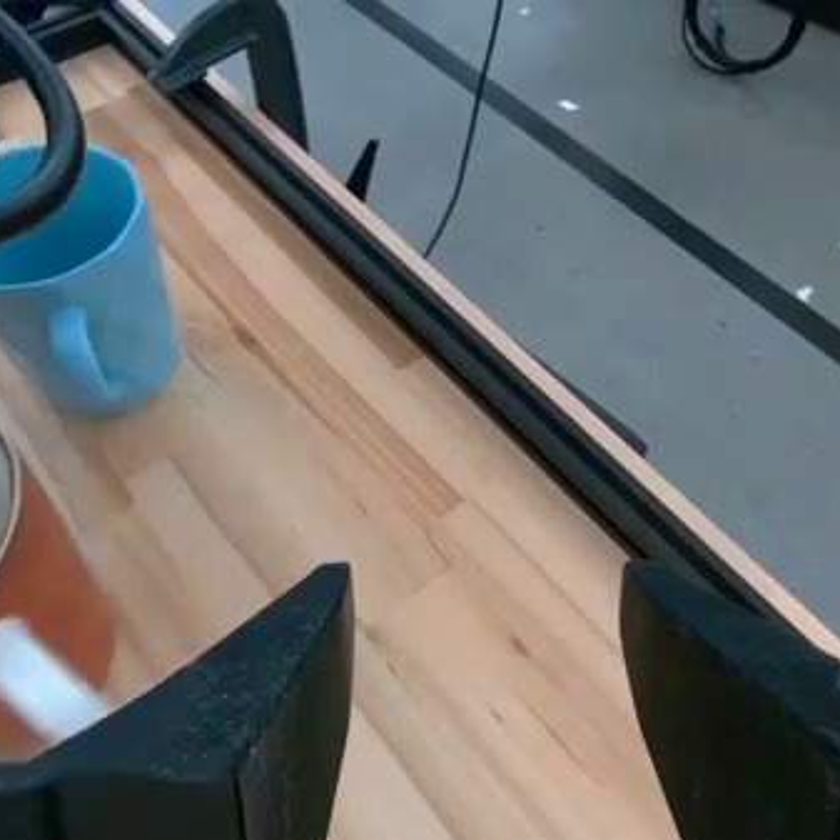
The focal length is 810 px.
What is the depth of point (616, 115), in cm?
194.9
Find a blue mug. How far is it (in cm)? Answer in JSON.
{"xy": [63, 287], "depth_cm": 31.1}
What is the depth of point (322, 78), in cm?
203.4
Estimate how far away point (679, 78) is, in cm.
203.0
